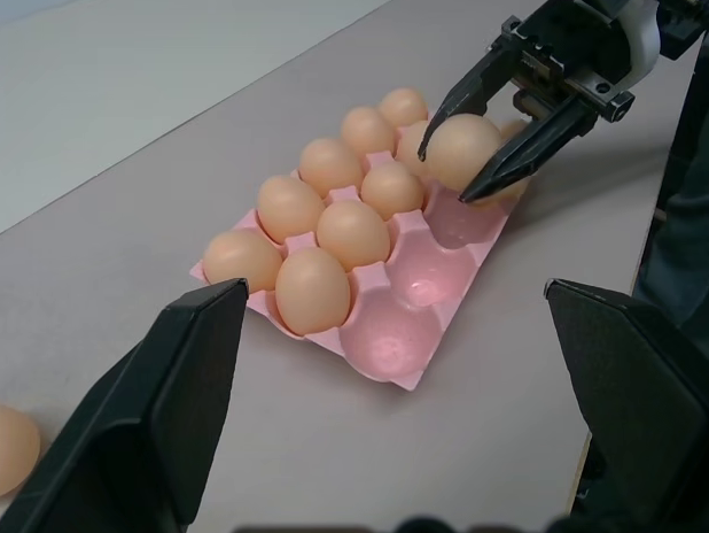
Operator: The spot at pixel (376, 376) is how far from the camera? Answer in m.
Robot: The depth is 0.216 m.
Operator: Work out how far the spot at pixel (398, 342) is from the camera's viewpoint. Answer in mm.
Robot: Roughly 238 mm.
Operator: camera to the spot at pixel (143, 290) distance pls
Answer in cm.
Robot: I'd estimate 26.8 cm.
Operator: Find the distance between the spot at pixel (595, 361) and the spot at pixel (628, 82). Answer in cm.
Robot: About 21.9 cm apart.
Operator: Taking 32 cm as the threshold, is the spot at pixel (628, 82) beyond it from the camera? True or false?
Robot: false
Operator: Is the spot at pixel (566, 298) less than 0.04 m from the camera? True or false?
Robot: false
